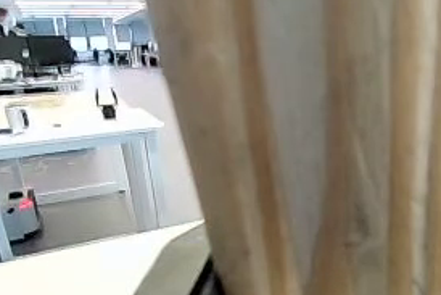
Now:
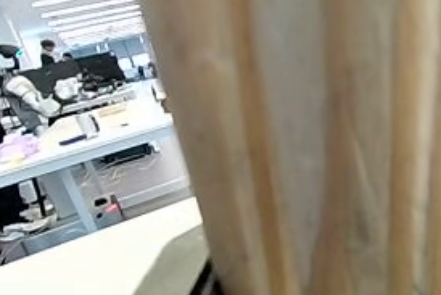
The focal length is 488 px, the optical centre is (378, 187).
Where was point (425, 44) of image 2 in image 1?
moved
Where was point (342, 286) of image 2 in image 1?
moved
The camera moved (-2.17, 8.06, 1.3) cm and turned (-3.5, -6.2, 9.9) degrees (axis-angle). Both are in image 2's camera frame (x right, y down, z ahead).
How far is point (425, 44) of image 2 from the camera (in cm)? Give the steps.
Match in image 1: it moved, so can't triangulate
Depth ≈ 5.6 cm
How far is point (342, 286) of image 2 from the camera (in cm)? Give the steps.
Match in image 1: it moved, so can't triangulate
Depth ≈ 6.4 cm
